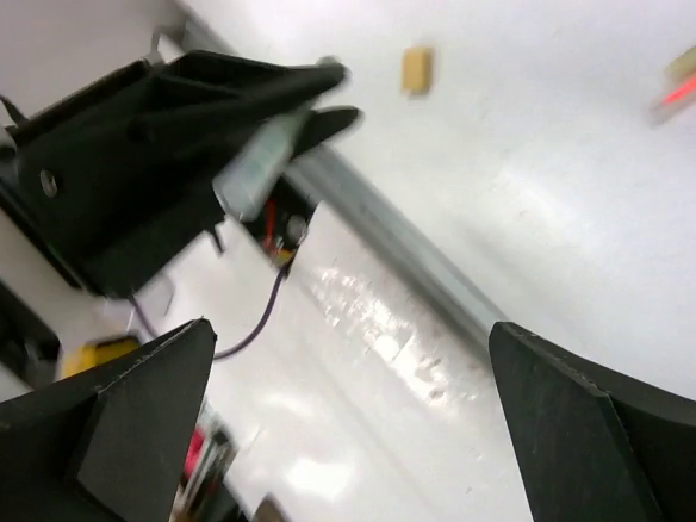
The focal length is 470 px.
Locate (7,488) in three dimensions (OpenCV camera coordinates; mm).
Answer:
(-46, 31, 63)

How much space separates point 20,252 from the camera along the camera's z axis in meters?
0.167

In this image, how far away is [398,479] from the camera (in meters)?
0.530

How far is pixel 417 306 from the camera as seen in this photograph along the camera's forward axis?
457 mm

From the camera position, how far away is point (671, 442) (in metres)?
0.063

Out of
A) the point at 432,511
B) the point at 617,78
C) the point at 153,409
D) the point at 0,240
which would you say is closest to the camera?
the point at 153,409

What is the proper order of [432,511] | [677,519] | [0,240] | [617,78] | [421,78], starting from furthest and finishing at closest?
[432,511] → [421,78] → [617,78] → [0,240] → [677,519]

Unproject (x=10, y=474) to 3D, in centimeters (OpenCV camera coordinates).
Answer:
(-4.6, 2.9, 6.3)

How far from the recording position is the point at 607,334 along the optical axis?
0.337 meters

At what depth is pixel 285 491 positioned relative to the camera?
720 millimetres

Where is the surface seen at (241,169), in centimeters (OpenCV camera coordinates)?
(-3.8, -3.3, 17.0)

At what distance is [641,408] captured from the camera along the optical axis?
75 mm

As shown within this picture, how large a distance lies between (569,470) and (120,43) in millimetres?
762

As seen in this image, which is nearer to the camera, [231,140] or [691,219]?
[231,140]

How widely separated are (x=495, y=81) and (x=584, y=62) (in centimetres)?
6.4

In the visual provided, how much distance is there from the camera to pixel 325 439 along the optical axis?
24.20 inches

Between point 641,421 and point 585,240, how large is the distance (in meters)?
0.295

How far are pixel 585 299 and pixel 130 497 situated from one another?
33.1cm

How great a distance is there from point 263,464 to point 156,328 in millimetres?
339

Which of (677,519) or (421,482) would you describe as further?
(421,482)

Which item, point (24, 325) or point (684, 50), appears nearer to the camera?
point (24, 325)

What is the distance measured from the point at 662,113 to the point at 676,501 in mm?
295

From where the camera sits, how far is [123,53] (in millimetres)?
674
